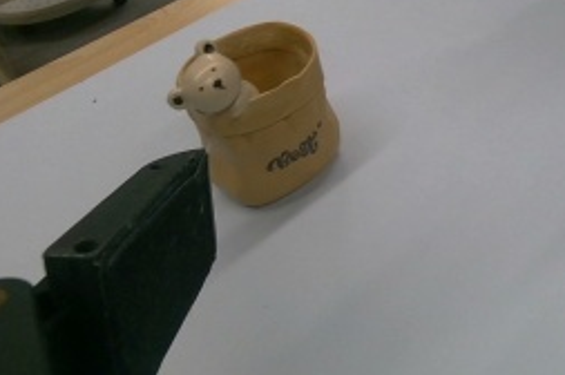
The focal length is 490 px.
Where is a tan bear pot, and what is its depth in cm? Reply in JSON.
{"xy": [269, 137], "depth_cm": 25.4}
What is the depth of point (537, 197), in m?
0.27
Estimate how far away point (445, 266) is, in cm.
24.6
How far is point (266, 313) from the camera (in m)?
0.24
